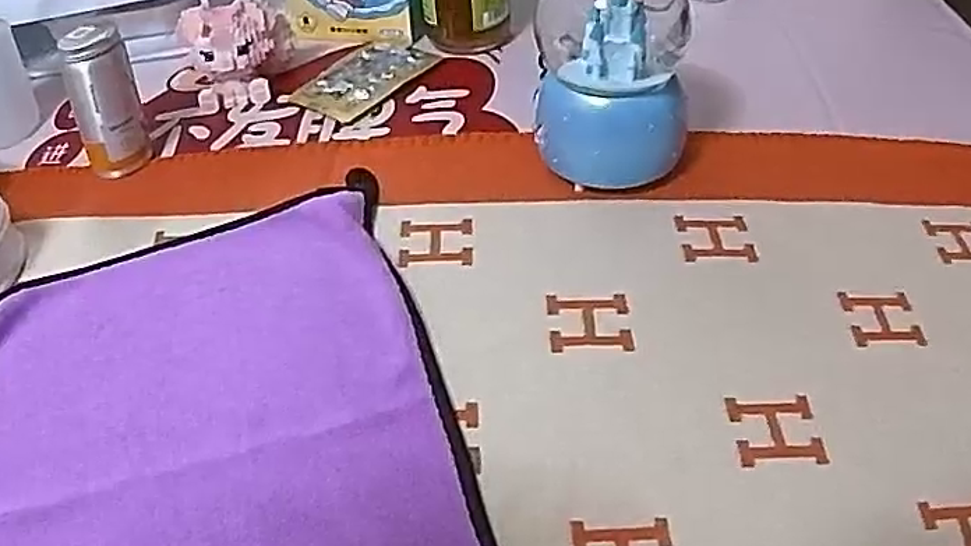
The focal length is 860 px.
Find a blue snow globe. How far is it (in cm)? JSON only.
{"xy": [611, 13], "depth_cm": 49.9}
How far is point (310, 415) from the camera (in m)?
0.432
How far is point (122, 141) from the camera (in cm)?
56.0
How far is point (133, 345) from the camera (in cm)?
46.0
